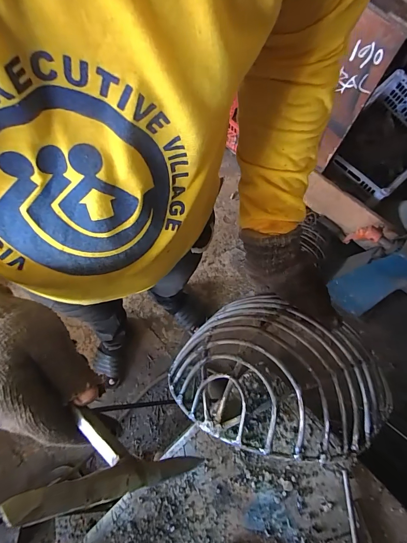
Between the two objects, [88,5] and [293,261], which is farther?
[293,261]

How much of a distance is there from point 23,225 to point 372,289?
1126 millimetres

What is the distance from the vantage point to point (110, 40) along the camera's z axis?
0.505 feet

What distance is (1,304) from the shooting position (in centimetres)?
24.3

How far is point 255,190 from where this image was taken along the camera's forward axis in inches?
14.52

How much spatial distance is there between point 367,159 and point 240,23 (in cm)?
141.6

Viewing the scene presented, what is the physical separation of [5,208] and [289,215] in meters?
0.271

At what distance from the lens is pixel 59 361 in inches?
9.00

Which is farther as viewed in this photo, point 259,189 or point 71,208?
point 259,189

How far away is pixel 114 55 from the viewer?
161 millimetres

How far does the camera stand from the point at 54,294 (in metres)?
0.306

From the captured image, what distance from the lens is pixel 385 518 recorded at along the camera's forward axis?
0.290m

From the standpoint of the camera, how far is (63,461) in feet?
3.574

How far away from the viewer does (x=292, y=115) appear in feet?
1.063

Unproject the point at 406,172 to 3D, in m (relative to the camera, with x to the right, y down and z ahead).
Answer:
(0.722, -0.352, 1.144)

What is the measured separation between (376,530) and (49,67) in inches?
16.81

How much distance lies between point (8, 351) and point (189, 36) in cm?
21.8

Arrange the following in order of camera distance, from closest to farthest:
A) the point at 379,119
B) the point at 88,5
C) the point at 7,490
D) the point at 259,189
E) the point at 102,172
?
the point at 88,5, the point at 102,172, the point at 259,189, the point at 7,490, the point at 379,119

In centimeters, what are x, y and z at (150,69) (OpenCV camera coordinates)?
(-2.7, -10.4, 16.5)

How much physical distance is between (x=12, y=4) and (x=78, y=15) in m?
0.026

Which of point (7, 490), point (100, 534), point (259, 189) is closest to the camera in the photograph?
point (100, 534)

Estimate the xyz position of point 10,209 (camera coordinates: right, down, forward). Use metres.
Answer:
(-0.133, -0.043, 0.221)
